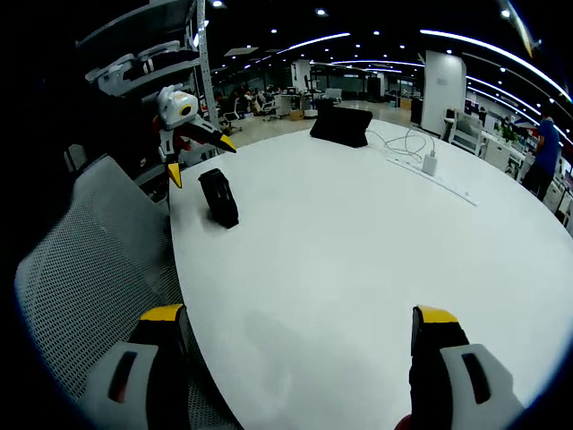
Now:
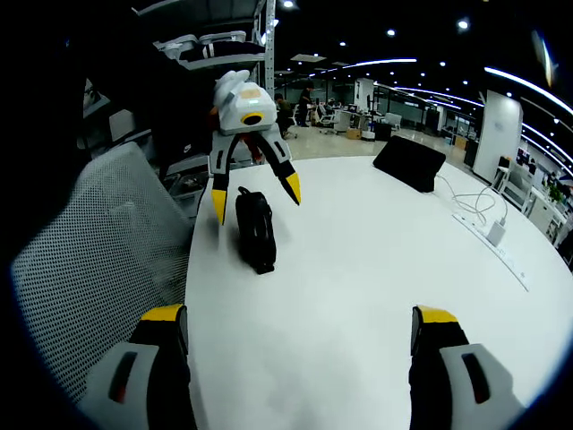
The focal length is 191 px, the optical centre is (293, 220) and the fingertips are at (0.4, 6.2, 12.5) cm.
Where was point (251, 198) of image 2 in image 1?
[210, 174]
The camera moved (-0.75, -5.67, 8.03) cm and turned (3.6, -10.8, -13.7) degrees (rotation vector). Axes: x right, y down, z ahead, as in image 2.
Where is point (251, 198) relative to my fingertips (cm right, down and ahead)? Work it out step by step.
In image 1: (210, 174)
Lens distortion: too large to triangulate
Depth by eye ≈ 25.0 cm
Right of the camera ≈ -5.7 cm
Down from the camera ≈ -3.0 cm
Offset = (right, down, depth) - fingertips = (-5.7, -3.0, 25.0) - (0.4, 6.2, 12.5) = (-6.1, -9.2, 12.5) cm
Between the fingers? no
